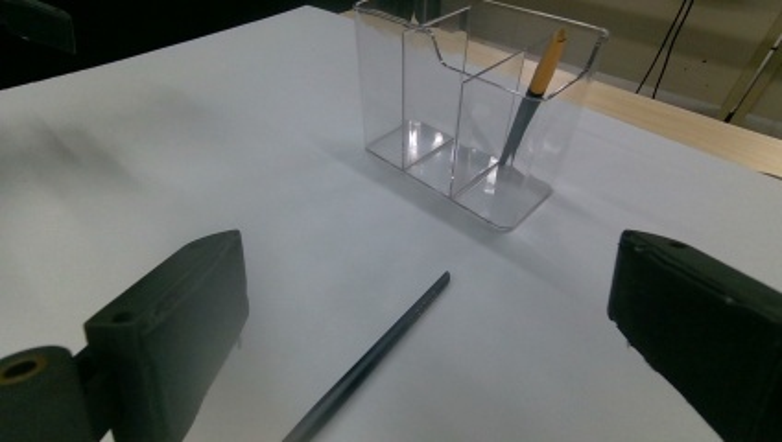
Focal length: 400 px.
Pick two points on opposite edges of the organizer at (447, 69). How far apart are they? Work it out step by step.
Actual span ≈ 13.0 cm
Opposite edges: (361, 65), (571, 135)
Span in the image = √((571 − 361)² + (135 − 65)²) = 221 px
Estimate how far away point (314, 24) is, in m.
0.477
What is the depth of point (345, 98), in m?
0.350
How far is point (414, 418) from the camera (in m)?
0.162
